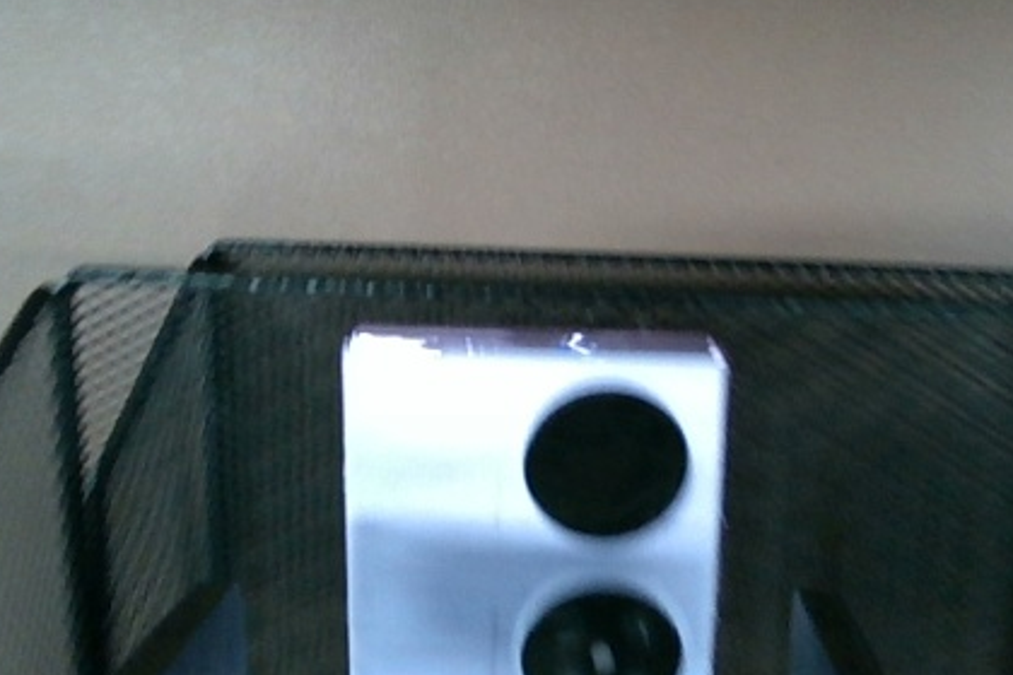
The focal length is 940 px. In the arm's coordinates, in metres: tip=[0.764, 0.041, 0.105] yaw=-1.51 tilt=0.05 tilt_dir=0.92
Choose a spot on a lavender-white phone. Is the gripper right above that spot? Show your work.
Lavender-white phone: at (536, 541)
Spot straight below the gripper: (552, 486)
Offset right in the image ~ -0.005 m
Offset up in the image ~ -0.015 m
Image right, in the arm's axes = (cos(yaw), sin(yaw)) = (cos(-1.51), sin(-1.51)) = (0.061, -0.998)
Image up, in the arm's axes = (-sin(yaw), cos(yaw)) = (0.998, 0.061)
Move = offset right * image right + offset up * image up = -0.005 * (0.061, -0.998) + (-0.015) * (0.998, 0.061) = (-0.015, 0.004) m
Goal = tip + move = (0.764, 0.041) + (-0.015, 0.004) = (0.749, 0.045) m
Length of the move = sqrt((-0.015)**2 + 0.004**2) = 0.016 m
Lined up (within 0.02 m)? 0.016 < 0.02, so yes
